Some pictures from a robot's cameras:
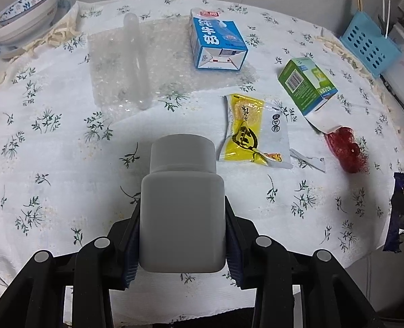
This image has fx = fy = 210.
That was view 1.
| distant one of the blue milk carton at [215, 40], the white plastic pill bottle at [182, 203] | The blue milk carton. |
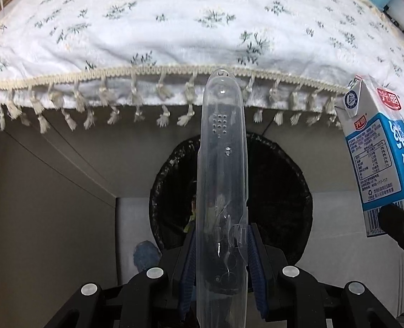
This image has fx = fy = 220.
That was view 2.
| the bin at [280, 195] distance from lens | 43.0 centimeters. |
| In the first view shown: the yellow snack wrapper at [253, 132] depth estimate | 24.4 centimeters. |
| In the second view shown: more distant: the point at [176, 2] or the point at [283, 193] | The point at [283, 193]. |
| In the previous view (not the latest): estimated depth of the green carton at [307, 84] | 25.0 centimeters. |
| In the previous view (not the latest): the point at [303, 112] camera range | 27.8 centimeters. |
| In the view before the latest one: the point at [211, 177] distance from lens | 9.6 centimeters. |
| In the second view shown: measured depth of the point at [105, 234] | 71.4 centimeters. |
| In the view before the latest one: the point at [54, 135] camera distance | 20.4 centimeters. |
